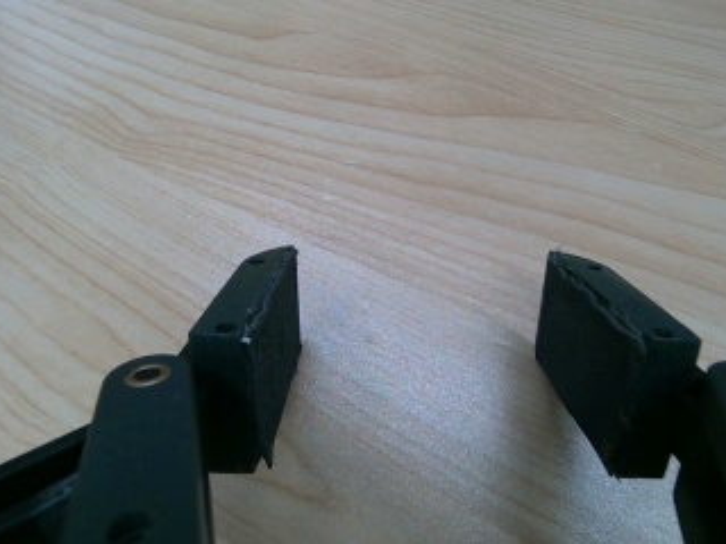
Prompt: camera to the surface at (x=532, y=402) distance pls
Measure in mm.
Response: 100

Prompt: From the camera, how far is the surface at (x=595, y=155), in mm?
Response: 142

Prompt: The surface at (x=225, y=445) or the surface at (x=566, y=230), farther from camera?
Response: surface at (x=566, y=230)

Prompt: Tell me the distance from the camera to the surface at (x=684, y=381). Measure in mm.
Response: 62

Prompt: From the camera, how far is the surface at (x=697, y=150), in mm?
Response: 144

